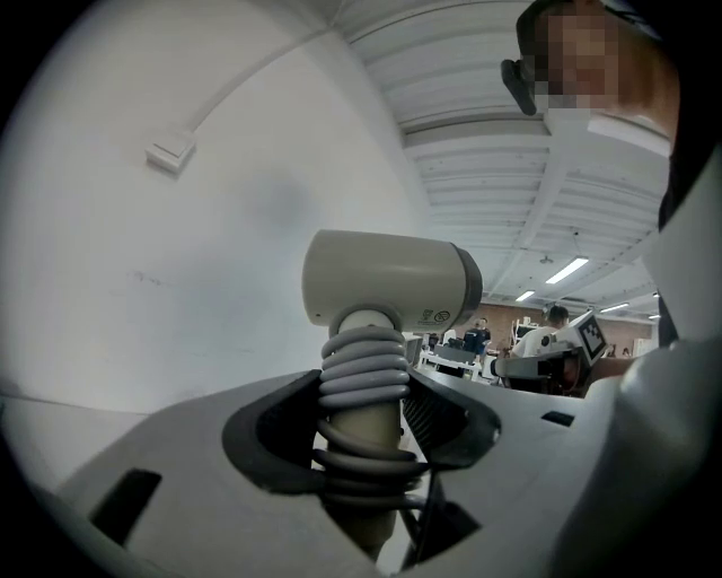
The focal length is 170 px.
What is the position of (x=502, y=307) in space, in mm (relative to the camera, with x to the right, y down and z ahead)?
(4783, 681, 4827)

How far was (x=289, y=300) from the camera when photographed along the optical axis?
52.6cm

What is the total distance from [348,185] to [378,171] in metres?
0.347

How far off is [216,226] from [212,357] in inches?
12.78

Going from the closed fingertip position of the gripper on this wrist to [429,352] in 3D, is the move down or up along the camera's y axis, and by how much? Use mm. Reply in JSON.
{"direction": "down", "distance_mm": 1500}

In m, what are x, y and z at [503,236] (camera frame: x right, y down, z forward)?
(2.237, -0.809, 2.180)

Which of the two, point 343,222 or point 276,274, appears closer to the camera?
point 276,274

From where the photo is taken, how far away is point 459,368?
3.270m

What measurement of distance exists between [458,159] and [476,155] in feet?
0.590

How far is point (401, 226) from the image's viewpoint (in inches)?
48.78

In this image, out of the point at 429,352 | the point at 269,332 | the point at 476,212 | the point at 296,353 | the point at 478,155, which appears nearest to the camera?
the point at 269,332

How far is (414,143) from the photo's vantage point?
1.127 m

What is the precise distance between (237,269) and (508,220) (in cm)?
285.9

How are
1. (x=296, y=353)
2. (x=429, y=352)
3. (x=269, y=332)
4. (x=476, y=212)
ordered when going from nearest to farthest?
(x=269, y=332), (x=296, y=353), (x=476, y=212), (x=429, y=352)

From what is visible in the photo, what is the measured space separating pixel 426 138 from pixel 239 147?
1414 millimetres

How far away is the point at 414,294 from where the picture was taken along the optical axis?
0.104 m

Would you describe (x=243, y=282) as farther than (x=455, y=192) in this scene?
No

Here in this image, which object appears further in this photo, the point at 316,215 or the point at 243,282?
the point at 316,215

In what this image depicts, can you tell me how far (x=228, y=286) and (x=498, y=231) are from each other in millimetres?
3121

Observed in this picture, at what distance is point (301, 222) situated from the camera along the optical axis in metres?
0.532

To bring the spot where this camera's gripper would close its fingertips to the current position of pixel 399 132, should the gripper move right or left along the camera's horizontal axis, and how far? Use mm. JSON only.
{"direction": "right", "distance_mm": 310}

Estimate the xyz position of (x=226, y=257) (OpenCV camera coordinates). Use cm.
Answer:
(-33.5, -7.4, 35.4)

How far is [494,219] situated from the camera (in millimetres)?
1914

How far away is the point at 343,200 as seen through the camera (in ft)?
2.244

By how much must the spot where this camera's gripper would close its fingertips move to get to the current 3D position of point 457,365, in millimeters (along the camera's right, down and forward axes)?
(1906, 1504, 2880)

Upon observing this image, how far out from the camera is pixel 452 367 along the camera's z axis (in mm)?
3314

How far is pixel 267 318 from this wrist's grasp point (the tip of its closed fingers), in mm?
460
